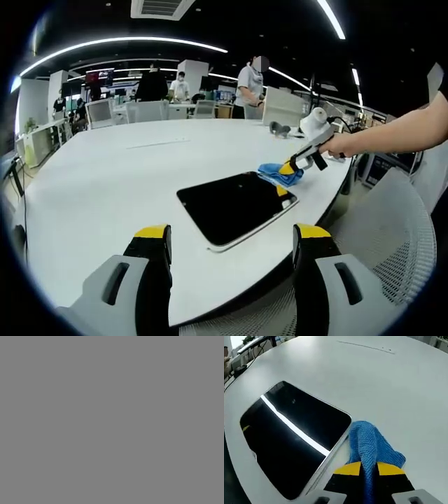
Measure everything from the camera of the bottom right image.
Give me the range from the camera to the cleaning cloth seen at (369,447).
about 4.3 in
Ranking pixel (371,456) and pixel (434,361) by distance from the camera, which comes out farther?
pixel (434,361)
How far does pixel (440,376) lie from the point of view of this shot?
about 9.7 in
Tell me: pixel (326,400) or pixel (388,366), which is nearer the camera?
pixel (326,400)
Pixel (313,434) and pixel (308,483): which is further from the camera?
pixel (313,434)
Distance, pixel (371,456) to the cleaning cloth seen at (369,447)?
about 0.4 in
